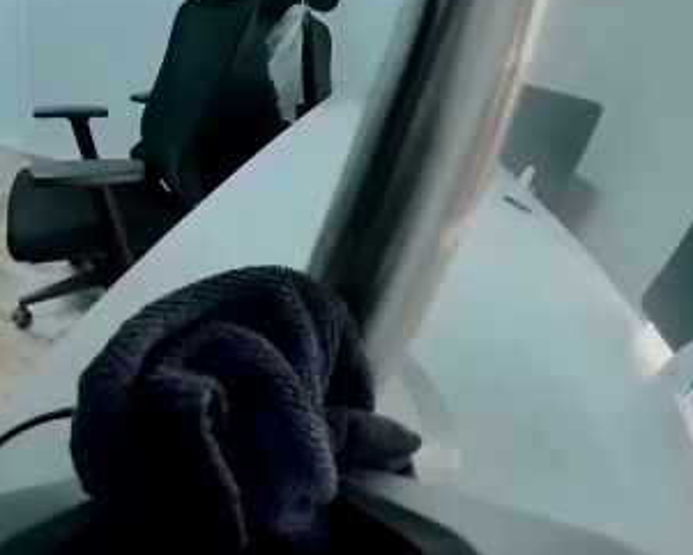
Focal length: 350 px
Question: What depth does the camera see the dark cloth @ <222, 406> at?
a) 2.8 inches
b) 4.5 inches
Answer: a) 2.8 inches

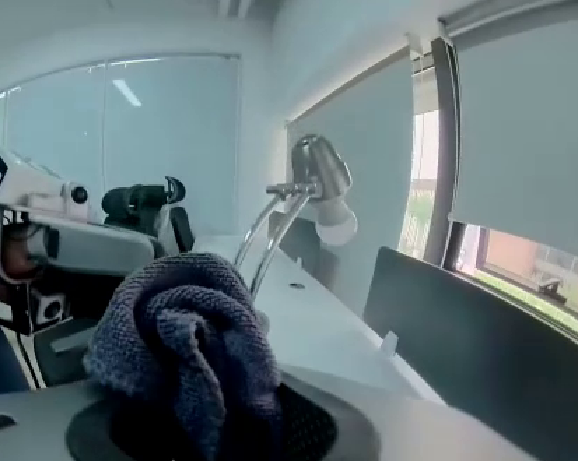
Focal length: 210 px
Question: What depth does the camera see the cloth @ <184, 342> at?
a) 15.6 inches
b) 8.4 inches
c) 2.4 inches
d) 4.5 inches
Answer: c) 2.4 inches

